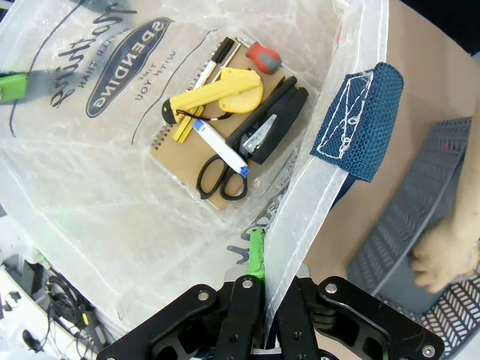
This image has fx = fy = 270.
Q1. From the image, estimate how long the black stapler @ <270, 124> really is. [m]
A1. Estimated 0.078 m.

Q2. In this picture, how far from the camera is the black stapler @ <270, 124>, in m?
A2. About 0.241 m.

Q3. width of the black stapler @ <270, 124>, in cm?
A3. Close to 3.5 cm.

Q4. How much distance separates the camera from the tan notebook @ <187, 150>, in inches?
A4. Its depth is about 11.1 in.

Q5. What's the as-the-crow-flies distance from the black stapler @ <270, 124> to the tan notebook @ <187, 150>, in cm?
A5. Roughly 9.3 cm in a straight line.

